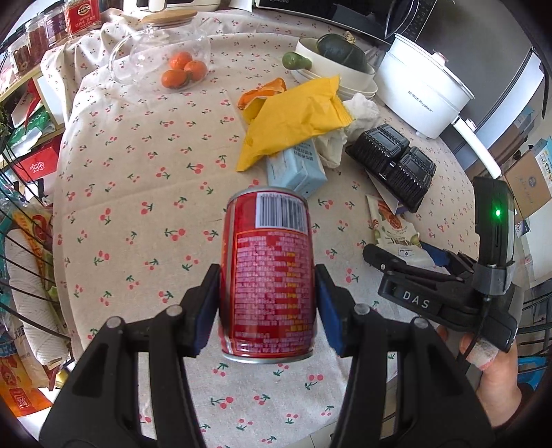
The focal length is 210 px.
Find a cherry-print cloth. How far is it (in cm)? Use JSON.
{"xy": [148, 177], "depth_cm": 18.9}
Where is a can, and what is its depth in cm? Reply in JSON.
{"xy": [267, 312], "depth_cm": 8.3}
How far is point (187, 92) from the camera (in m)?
0.263
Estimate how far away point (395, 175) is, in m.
0.200
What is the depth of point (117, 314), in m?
0.129
